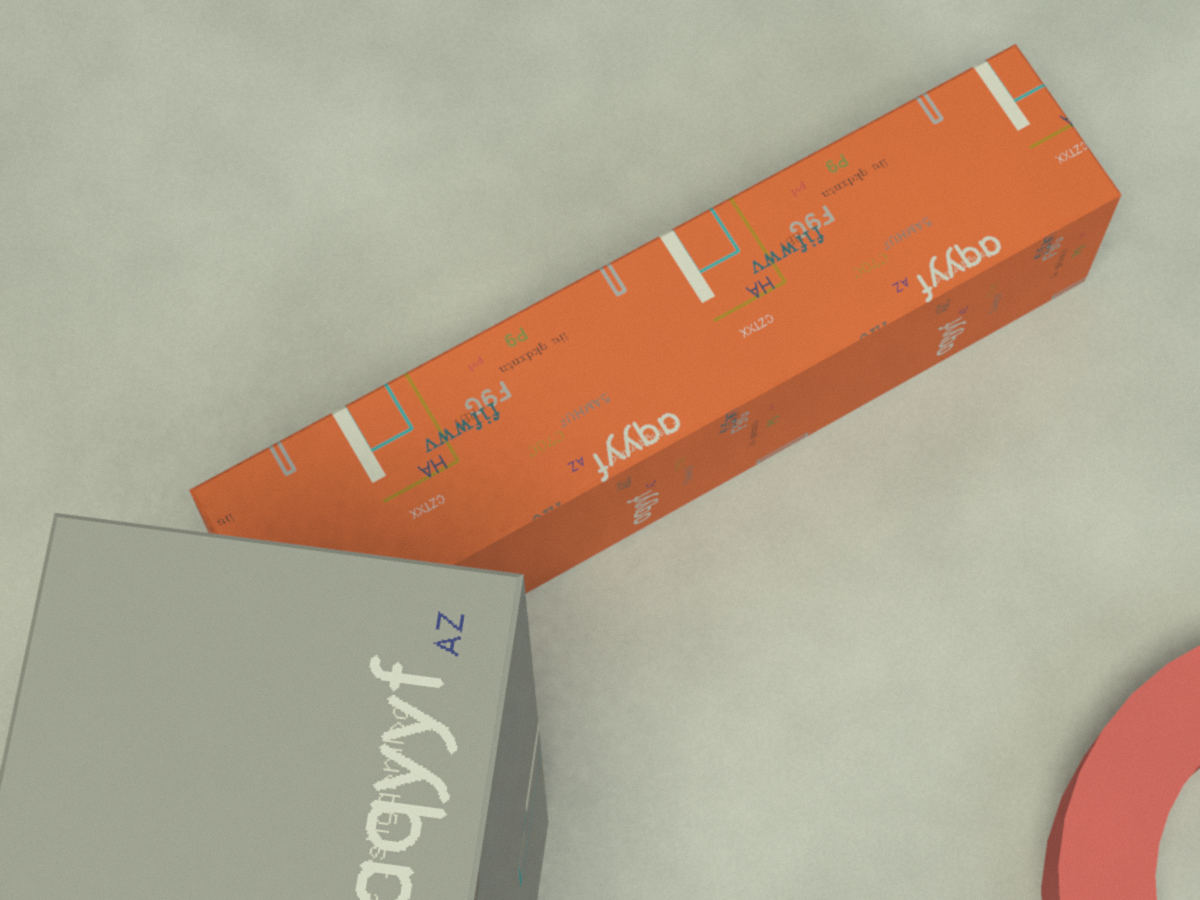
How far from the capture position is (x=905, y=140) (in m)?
0.584

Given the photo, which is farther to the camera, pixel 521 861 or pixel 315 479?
pixel 315 479

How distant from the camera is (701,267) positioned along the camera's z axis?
0.575m

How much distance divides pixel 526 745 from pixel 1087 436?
192mm

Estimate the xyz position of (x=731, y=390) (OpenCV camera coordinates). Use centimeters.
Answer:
(2.7, -1.2, 56.7)

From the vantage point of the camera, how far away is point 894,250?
576mm

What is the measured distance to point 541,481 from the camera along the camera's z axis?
56.0 centimetres

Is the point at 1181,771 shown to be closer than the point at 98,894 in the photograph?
No

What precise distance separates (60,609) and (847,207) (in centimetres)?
22.6

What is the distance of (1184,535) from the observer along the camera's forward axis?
60.8cm

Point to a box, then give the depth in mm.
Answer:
[700, 344], 570 mm

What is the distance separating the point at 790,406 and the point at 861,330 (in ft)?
0.084

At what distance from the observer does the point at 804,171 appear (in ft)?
1.910

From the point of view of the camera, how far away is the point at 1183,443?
2.016 feet

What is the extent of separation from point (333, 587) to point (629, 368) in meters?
0.168

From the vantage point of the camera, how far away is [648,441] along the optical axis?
1.848 feet

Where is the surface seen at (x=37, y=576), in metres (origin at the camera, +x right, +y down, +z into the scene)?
(-0.122, 0.027, 0.605)

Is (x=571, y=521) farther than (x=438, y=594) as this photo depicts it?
Yes
